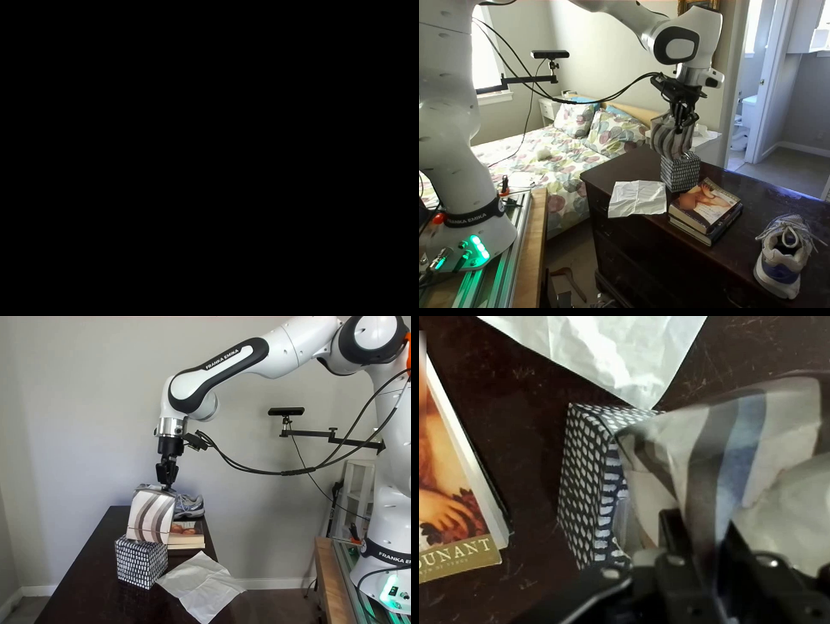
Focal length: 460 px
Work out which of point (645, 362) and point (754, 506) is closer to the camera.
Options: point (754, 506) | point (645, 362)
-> point (754, 506)
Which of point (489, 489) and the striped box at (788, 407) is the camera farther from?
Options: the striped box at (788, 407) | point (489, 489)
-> point (489, 489)
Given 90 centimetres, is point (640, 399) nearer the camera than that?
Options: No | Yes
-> Yes
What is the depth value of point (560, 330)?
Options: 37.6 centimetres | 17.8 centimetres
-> 37.6 centimetres
